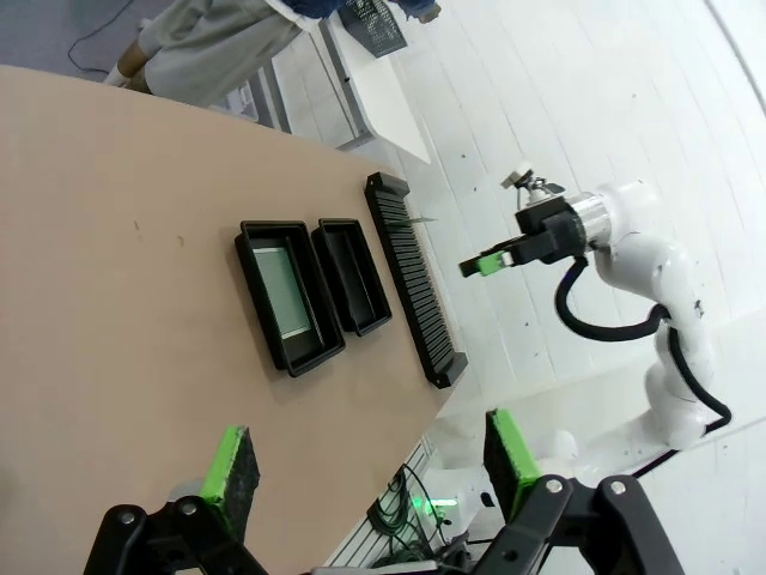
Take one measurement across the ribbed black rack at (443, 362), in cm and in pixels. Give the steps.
Physical span ≈ 46.7 cm
Edge pixels: (380, 173), (452, 384)
Span in the image = √((452 - 380)² + (384 - 173)²) = 223 px
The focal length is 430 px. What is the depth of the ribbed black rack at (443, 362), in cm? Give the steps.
Depth = focal length × physical span / span in the image = 430 × 46.7 / 223 = 90.0 cm
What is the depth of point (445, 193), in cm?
207.8
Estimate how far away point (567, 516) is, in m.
0.09
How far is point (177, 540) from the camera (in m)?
0.09
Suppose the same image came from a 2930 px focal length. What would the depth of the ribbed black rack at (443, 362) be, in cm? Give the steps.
Depth = focal length × physical span / span in the image = 2930 × 46.7 / 223 = 613.6 cm
